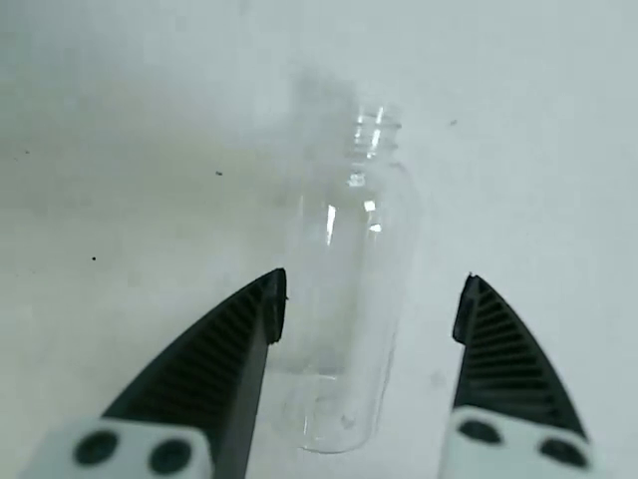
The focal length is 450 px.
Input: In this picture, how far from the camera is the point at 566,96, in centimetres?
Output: ~14.5cm
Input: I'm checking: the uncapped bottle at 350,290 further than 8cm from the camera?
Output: Yes
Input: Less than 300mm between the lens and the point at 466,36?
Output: Yes
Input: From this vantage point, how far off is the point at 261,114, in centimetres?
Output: ~14.3cm
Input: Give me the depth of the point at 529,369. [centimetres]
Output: ~9.3cm
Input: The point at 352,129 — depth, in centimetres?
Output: ~14.6cm
